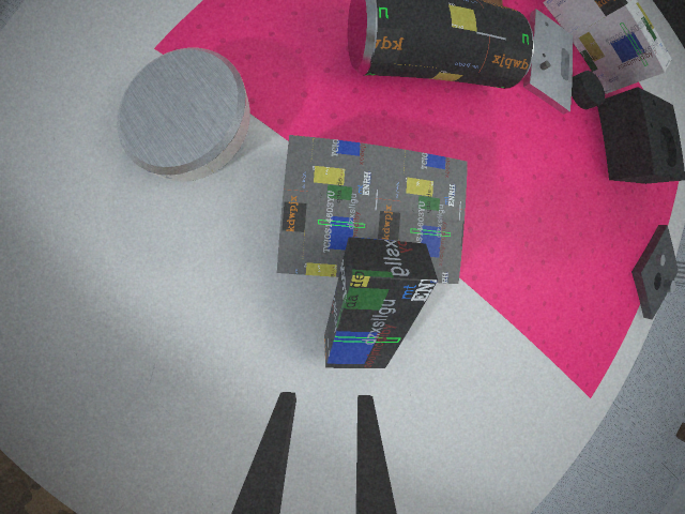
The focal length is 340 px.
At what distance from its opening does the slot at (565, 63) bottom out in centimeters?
0.7

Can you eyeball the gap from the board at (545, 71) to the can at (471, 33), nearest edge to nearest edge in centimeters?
3.5

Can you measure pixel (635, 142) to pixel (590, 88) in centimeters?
6.8

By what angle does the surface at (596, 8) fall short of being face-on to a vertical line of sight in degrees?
90

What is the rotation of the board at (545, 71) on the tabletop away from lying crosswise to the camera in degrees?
72

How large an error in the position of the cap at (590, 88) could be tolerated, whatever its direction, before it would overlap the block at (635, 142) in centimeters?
0.9

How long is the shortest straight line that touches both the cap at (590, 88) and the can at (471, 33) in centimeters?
10.2

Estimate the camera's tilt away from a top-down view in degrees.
10

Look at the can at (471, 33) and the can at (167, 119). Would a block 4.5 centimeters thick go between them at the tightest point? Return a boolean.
true

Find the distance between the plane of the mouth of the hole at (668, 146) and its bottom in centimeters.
1.1

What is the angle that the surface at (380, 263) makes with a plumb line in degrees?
42

